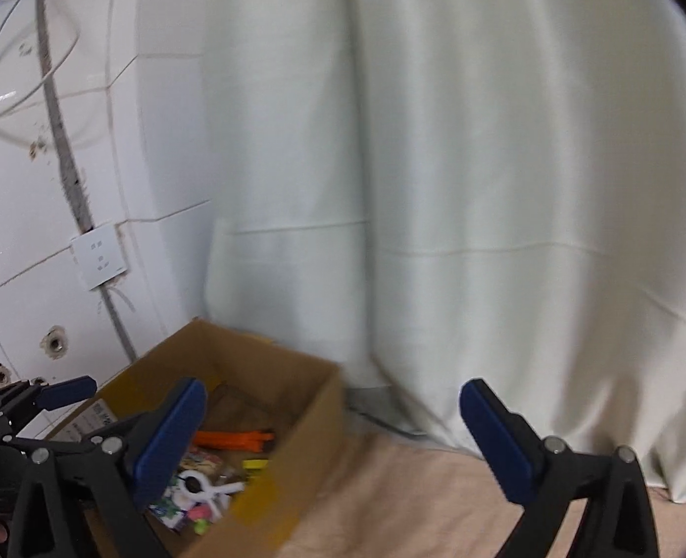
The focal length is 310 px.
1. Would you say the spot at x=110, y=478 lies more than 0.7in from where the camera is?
yes
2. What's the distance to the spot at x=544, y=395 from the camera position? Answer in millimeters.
306mm
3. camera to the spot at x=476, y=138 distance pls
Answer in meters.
0.204m
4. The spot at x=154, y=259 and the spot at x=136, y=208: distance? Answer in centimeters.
8.6cm
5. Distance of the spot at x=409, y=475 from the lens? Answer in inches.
13.0in
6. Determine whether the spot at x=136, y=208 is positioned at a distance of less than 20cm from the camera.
no
